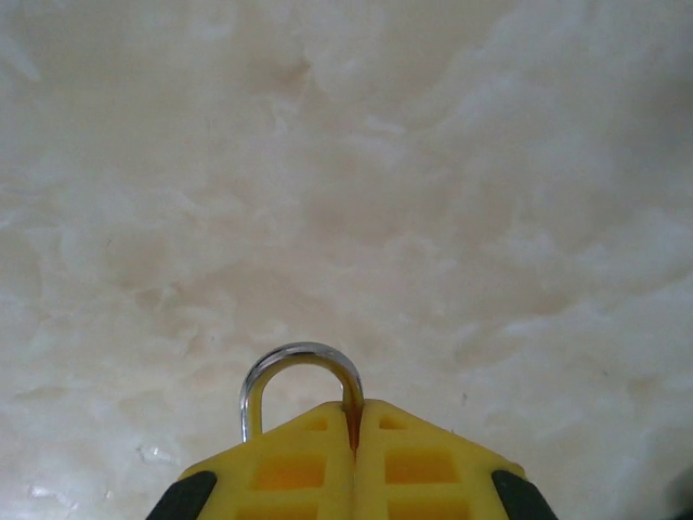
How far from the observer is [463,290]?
150 millimetres

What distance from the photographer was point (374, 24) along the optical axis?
0.128 metres

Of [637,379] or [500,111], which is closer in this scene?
[500,111]

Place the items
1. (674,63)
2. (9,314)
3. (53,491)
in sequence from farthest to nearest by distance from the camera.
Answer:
(53,491)
(9,314)
(674,63)

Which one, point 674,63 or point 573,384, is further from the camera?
point 573,384

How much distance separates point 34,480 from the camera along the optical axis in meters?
0.173

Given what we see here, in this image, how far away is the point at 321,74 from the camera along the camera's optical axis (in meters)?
0.132

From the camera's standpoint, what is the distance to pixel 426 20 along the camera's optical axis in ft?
0.419

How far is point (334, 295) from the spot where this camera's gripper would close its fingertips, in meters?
0.063

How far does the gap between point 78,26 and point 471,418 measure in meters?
0.189

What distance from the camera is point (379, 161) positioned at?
0.455 ft

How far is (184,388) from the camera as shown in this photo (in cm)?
16.1

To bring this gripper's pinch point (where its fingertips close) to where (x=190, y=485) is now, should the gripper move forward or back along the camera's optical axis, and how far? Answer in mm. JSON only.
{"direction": "back", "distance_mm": 33}

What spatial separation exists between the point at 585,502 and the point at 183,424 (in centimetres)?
16.5

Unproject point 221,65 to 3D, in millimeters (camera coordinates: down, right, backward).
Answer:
(-62, -39, -132)

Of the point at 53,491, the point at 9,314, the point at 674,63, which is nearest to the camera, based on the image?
the point at 674,63

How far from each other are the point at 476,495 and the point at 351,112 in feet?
0.368

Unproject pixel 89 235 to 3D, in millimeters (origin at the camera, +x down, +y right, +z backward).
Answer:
(-10, -89, -146)

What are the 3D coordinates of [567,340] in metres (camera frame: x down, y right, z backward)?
(0.028, 0.080, -0.154)

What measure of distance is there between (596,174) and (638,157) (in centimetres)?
1.4

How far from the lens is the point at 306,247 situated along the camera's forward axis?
0.481 ft

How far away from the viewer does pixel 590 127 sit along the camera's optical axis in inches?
5.31

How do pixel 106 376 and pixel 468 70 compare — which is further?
pixel 106 376

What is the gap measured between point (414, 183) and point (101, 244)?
11.0 centimetres

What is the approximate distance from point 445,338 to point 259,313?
0.068 meters

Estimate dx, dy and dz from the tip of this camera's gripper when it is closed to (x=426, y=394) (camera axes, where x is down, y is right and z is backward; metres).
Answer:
(0.014, 0.029, -0.067)

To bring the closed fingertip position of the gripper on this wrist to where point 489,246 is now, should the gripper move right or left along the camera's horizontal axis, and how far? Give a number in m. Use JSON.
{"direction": "right", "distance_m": 0.048}
